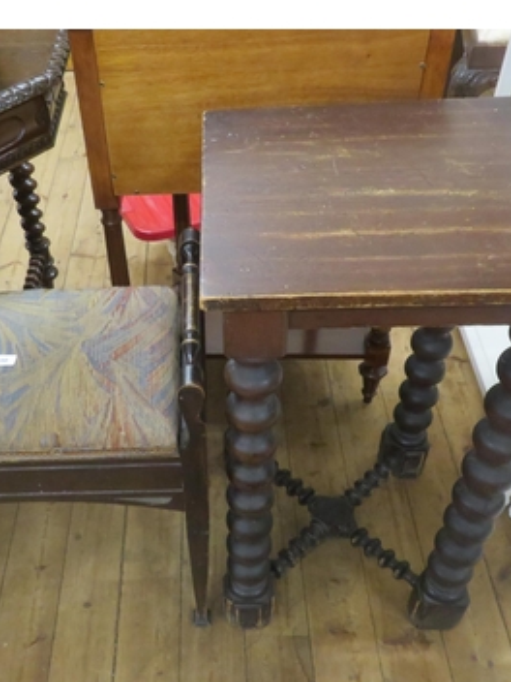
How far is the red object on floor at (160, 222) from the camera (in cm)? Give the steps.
Endpoints: (121, 217), (201, 216)
Physical span: about 21.7 cm
Span in the image = sqrt((201 - 121)^2 + (217 - 216)^2) = 80 px
Focal length: about 710 px
Distance from the camera = focal length * physical span / span in the image = 710 * 21.7 / 80 = 192.6 cm
